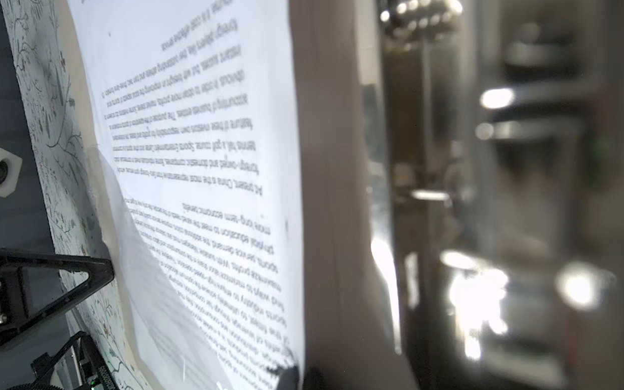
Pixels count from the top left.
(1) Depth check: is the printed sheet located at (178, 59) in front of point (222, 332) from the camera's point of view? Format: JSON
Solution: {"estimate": true}
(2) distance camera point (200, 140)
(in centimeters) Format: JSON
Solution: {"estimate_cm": 10.6}
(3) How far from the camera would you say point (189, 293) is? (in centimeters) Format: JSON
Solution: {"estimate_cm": 14.6}
